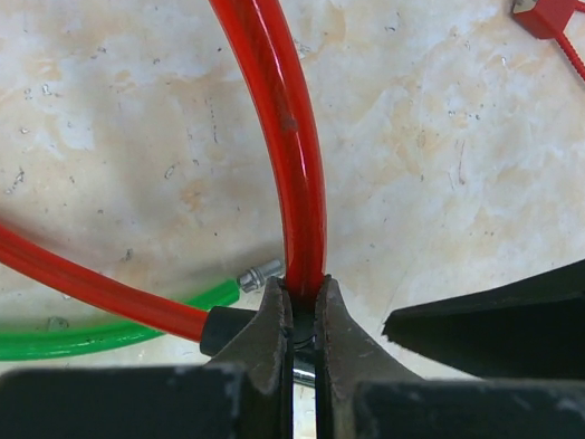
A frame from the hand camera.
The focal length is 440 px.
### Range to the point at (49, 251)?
I'd say 191 millimeters.

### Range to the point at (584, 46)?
I'd say 294 millimeters.

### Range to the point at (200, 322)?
I'd say 161 millimeters.

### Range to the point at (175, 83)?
I'd say 202 millimeters.

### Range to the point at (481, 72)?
I'd say 264 millimeters.

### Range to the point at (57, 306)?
I'd say 194 millimeters.

